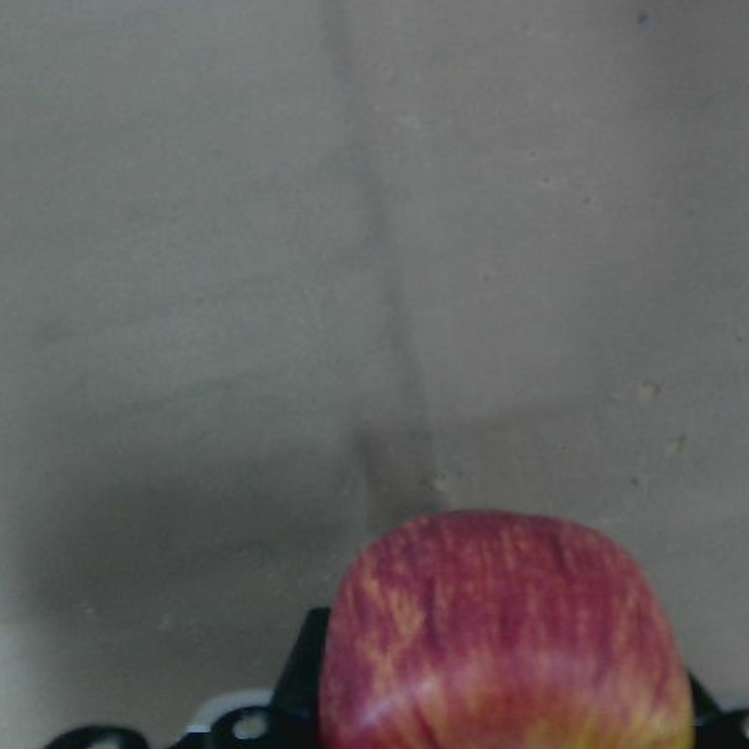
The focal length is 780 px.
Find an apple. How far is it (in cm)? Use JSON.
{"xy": [504, 666], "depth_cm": 10.3}
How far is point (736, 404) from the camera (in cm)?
17.9
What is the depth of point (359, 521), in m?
0.185
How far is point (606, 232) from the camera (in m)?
0.170
